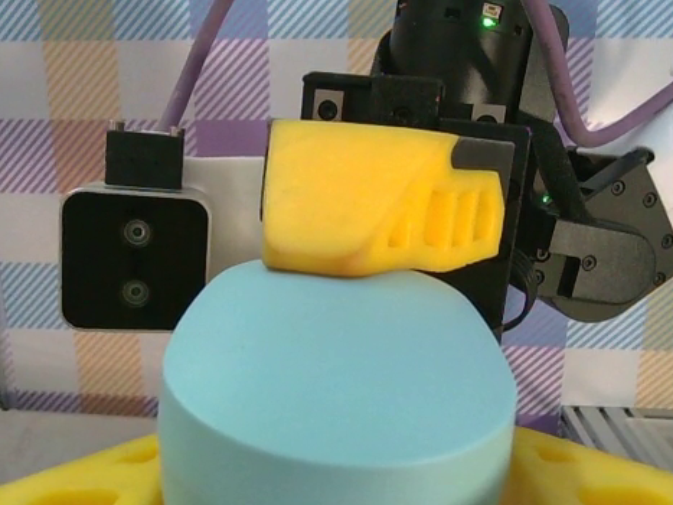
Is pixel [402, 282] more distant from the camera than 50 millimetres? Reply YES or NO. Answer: YES
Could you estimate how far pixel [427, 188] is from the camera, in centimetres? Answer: 9.3 centimetres
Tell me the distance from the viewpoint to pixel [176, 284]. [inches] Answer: 6.5 inches
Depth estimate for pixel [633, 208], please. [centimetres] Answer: 23.6 centimetres
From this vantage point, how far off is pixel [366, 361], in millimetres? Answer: 63 millimetres
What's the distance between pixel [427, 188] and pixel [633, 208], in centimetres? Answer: 18.0 centimetres
